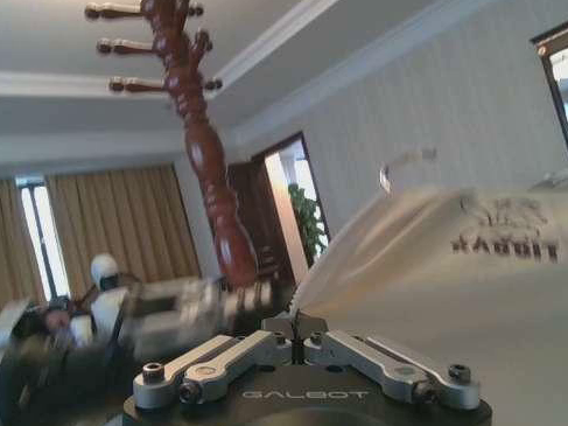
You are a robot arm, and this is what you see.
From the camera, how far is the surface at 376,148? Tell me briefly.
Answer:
Depth: 4.36 m.
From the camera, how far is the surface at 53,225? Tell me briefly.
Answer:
Depth: 4.80 m.
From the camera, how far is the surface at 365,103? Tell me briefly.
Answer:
Depth: 4.38 m.
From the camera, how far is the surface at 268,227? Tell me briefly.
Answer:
Depth: 5.57 m.
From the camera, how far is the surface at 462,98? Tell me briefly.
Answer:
Depth: 3.69 m.
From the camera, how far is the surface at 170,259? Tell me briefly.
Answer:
Depth: 5.48 m.
